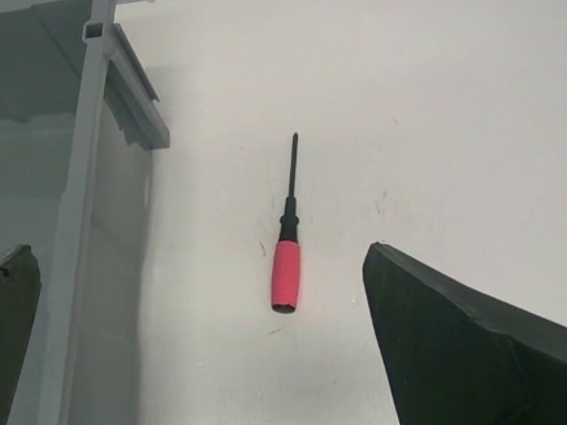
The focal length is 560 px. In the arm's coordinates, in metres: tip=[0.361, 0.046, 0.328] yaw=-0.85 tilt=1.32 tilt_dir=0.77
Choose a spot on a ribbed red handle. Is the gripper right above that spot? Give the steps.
Ribbed red handle: at (289, 254)
Where the gripper would land: (289, 378)
Offset right in the image ≈ 0.008 m
Offset up in the image ≈ 0.092 m
Image right, in the arm's axes = (cos(yaw), sin(yaw)) = (cos(-0.85), sin(-0.85)) = (0.660, -0.751)
Image up, in the arm's axes = (-sin(yaw), cos(yaw)) = (0.751, 0.660)
Move = offset right × image right + offset up × image up = 0.008 × (0.660, -0.751) + 0.092 × (0.751, 0.660) = (0.074, 0.055) m
New position = tip + move = (0.361, 0.046) + (0.074, 0.055) = (0.435, 0.101) m
Distance to move = √(0.074² + 0.055²) = 0.092 m
Lined up (within 0.02 m)? 0.092 ≥ 0.02, so no
